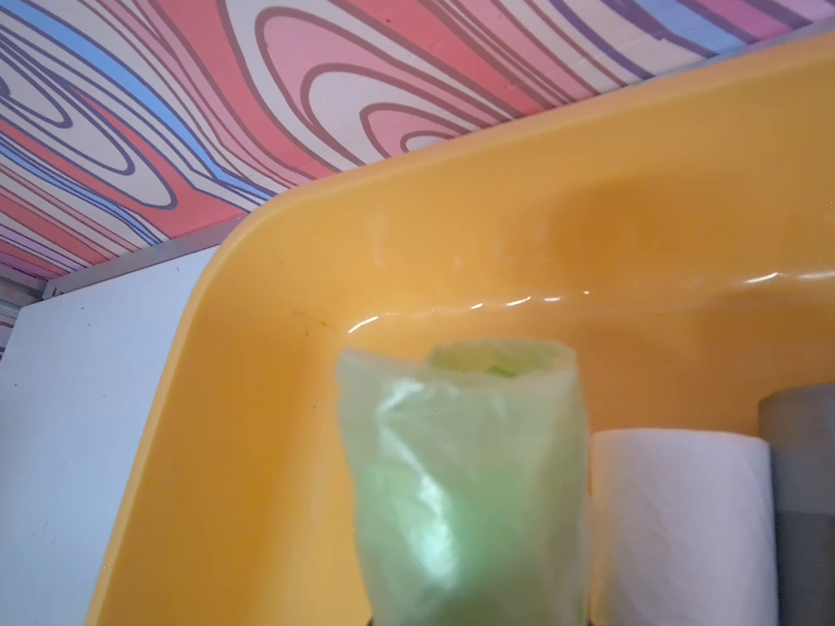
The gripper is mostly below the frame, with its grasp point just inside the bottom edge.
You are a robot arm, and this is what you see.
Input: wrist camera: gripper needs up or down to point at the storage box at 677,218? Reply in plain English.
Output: In this camera frame, the fingers aim at the storage box at 677,218 once they move up.
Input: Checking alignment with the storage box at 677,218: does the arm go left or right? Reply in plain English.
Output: Aligning the TCP with the storage box at 677,218 requires a shift to the right.
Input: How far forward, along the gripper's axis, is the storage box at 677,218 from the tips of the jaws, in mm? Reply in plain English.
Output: The forward offset of the storage box at 677,218 from the gripper's fingertips along the tool axis is 82 millimetres.
